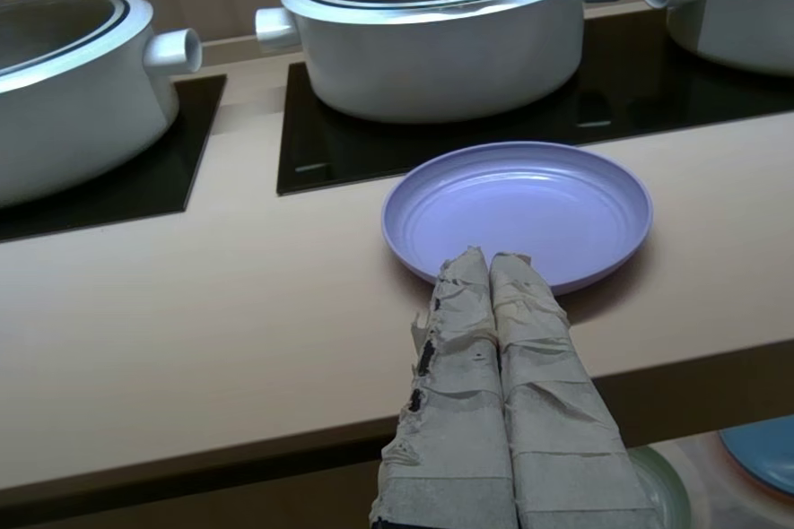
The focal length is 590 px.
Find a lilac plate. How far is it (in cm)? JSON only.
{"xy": [532, 198], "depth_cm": 47.0}
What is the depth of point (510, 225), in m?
0.45
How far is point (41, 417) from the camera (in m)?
0.36
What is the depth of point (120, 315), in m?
0.42
